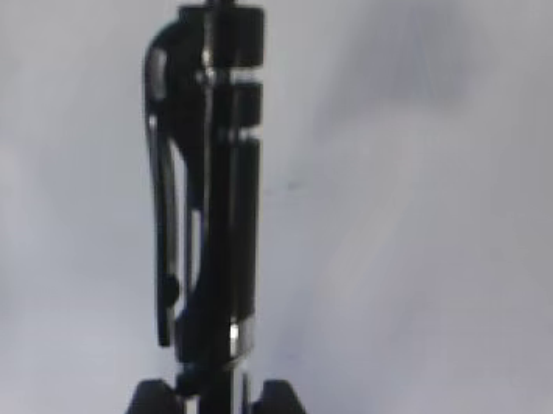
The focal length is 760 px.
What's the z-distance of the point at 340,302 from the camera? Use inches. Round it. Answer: 8 inches
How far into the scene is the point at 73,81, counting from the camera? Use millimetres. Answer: 188 millimetres
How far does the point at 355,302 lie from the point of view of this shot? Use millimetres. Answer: 197 millimetres
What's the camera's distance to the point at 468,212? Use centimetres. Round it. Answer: 20 centimetres
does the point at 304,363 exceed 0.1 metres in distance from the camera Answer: yes
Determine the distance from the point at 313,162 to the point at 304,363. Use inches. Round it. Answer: 2 inches
